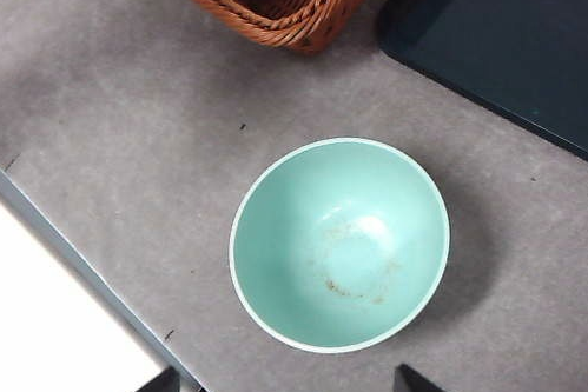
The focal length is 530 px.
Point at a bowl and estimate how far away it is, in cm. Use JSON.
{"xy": [339, 240], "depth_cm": 34.2}
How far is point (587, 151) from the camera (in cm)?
30.2
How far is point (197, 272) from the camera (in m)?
0.369
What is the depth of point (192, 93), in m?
0.414
